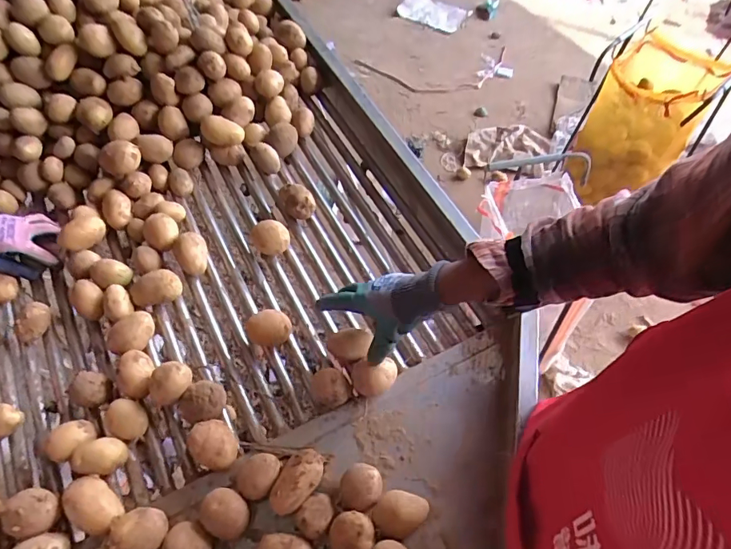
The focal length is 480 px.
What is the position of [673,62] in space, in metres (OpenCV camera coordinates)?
(0.813, -0.561, 1.262)

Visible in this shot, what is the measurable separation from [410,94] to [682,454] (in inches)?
56.17

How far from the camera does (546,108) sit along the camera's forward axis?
5.614 ft

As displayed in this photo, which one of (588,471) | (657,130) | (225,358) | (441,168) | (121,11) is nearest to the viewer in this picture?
(588,471)

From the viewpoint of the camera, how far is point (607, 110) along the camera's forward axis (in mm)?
1189

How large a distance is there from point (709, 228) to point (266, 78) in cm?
68.7

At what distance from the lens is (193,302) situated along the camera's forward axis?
70.6 cm

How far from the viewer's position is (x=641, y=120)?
1185 millimetres

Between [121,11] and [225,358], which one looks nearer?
[225,358]

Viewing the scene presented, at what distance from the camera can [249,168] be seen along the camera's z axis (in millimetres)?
804

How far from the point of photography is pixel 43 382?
64.6 centimetres

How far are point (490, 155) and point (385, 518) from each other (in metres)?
1.276

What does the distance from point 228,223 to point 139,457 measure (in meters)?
0.368

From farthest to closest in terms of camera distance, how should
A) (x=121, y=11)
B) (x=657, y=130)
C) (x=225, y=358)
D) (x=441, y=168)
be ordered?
(x=441, y=168), (x=657, y=130), (x=121, y=11), (x=225, y=358)

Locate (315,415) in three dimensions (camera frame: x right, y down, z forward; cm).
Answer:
(-6.7, 19.0, 64.1)

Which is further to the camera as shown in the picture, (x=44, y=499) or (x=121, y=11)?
(x=121, y=11)

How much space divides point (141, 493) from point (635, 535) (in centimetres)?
54.8

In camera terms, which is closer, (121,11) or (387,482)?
(387,482)

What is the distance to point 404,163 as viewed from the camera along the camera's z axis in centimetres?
77.7

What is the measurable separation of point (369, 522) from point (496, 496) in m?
0.180

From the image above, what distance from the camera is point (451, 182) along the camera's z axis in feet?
5.097

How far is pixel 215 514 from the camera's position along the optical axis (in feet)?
1.764

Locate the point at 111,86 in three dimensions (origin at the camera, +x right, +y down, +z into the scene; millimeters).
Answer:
(-401, -296, 753)
